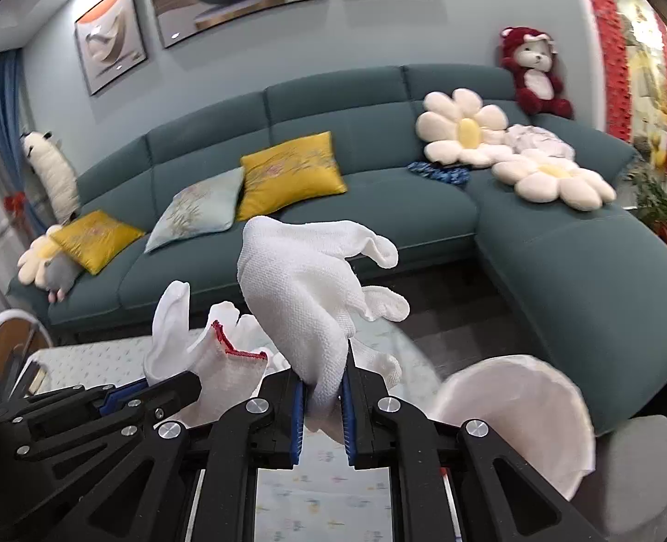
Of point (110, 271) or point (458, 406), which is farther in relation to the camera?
point (110, 271)

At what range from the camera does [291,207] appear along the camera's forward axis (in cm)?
105.3

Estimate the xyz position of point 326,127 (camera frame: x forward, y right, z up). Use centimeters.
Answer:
(124.5, -2.7, 68.4)

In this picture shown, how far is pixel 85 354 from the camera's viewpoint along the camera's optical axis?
1.809 feet

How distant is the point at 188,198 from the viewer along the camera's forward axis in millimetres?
1068

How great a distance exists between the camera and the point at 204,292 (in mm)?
930

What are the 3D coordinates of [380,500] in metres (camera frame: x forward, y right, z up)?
(0.258, 0.060, -0.273)

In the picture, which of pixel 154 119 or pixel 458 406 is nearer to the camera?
pixel 458 406

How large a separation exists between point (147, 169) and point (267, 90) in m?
0.80

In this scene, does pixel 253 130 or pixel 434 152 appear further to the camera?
pixel 253 130

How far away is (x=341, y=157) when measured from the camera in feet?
4.09

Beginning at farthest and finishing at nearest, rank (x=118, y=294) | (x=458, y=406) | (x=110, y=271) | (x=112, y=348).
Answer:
1. (x=110, y=271)
2. (x=118, y=294)
3. (x=112, y=348)
4. (x=458, y=406)

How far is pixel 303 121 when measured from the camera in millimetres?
1260

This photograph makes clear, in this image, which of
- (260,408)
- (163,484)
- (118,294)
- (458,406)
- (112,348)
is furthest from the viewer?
(118,294)

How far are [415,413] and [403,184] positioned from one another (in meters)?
1.03

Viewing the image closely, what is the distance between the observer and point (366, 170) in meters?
1.25

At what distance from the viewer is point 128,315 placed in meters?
0.97

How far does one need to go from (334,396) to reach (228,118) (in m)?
1.51

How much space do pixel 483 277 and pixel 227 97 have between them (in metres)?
1.56

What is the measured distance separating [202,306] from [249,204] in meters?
0.43

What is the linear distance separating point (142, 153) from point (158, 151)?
0.364ft

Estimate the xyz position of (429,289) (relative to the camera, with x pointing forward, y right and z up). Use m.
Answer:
(1.150, 0.402, -0.073)

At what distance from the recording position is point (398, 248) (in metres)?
0.89
